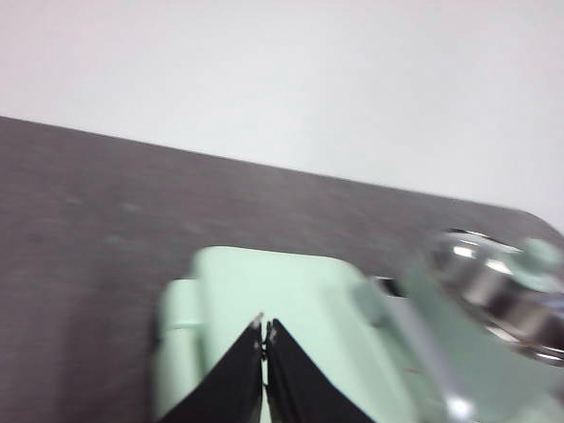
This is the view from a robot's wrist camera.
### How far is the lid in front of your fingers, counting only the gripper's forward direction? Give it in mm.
216

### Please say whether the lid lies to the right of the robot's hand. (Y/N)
Y

